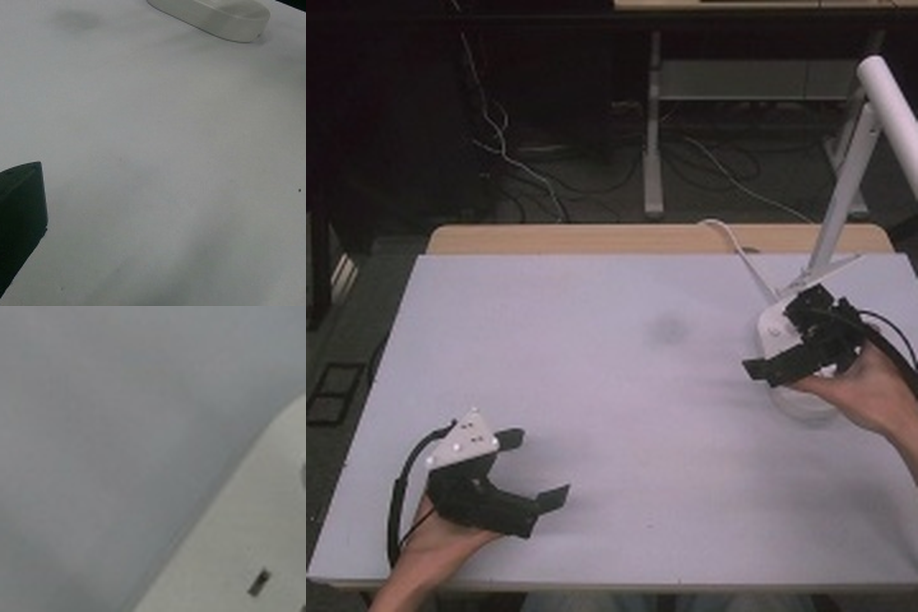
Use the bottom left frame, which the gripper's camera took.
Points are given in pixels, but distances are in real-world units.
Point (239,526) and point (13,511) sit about 66 millimeters from each other.
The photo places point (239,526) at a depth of 186 millimeters.
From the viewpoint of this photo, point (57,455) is 212 millimeters away.
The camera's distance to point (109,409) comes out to 221 millimeters.
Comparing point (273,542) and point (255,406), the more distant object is point (255,406).
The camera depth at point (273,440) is 198 millimeters.
